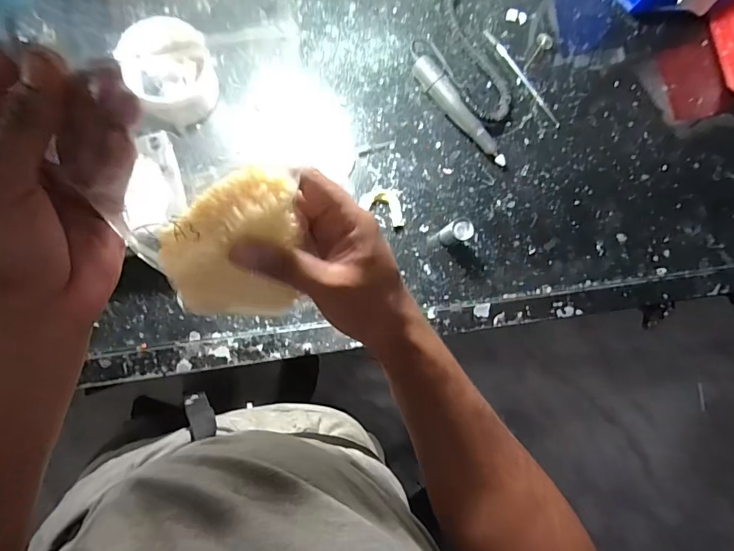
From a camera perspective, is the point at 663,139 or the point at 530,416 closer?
the point at 663,139

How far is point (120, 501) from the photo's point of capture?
0.277 metres

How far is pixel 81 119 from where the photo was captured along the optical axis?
20.9 centimetres

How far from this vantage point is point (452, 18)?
0.575 meters

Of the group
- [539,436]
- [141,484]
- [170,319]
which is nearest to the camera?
[141,484]

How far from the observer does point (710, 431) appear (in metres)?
1.405

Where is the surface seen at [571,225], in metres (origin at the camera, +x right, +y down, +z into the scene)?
(0.265, -0.066, 0.574)

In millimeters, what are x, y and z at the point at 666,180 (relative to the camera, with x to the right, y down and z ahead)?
(406, -130, 601)

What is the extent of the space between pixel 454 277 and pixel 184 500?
1.249 ft

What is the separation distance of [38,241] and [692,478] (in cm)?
177.5

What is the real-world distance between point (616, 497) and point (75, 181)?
1.549 m

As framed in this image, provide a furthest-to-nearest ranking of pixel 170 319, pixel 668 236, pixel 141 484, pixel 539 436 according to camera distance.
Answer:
1. pixel 539 436
2. pixel 668 236
3. pixel 170 319
4. pixel 141 484

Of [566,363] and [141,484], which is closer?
[141,484]

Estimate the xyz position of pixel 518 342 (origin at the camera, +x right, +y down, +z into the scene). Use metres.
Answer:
(0.459, 0.204, 1.337)

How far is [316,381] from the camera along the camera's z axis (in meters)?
1.225

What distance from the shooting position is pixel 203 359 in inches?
19.24

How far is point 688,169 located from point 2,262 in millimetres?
748

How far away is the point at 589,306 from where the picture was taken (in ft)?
1.844

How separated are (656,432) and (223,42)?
1.530 meters

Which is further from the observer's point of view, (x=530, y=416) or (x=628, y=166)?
(x=530, y=416)

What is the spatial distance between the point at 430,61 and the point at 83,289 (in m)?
0.474

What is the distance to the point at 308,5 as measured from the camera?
0.553 meters

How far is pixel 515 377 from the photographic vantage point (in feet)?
4.436
